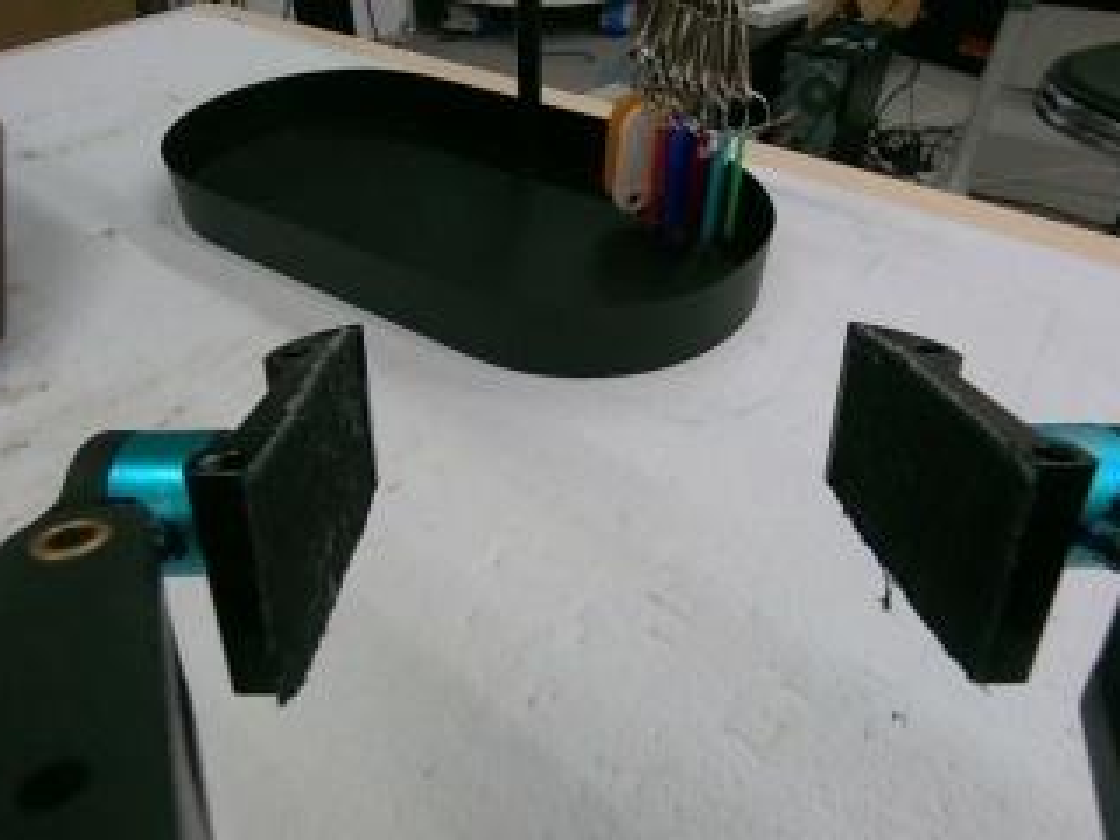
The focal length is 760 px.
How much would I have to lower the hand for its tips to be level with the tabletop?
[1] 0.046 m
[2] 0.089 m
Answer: 2
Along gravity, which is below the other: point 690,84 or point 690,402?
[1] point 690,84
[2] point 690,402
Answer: 2
